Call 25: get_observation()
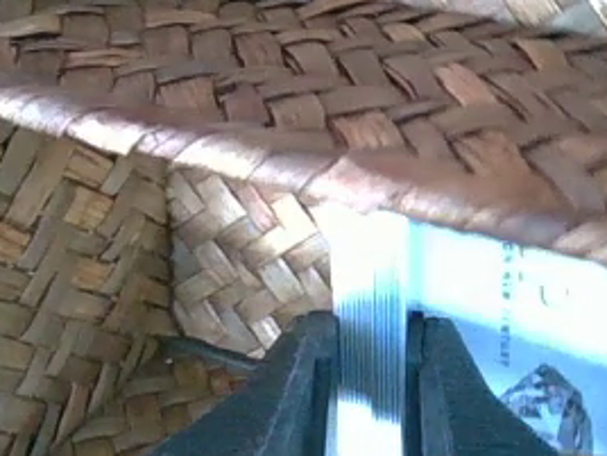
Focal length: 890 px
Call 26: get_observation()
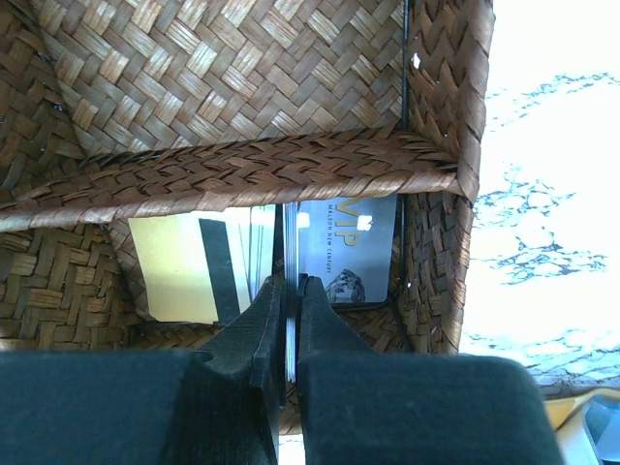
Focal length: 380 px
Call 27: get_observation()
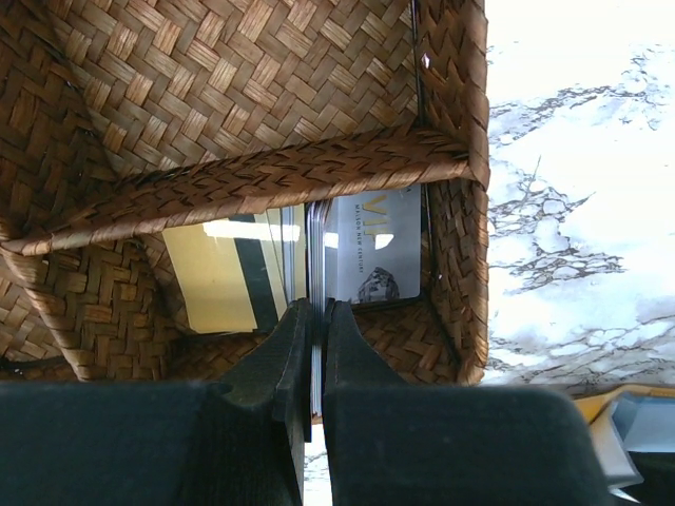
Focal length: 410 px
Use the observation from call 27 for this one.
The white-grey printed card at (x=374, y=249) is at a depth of 0.218 meters.
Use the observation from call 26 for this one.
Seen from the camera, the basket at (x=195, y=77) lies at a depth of 0.160 meters.
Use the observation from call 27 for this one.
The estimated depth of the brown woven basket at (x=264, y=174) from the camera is 0.155 meters.
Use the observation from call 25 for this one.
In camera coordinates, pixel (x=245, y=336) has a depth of 0.226 meters.
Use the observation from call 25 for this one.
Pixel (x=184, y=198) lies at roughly 0.217 meters from the camera.
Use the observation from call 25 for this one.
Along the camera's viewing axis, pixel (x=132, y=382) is 0.235 meters out.
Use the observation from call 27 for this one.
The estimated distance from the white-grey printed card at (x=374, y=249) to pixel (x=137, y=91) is 0.133 meters.
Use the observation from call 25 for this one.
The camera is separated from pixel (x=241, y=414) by 0.100 meters.
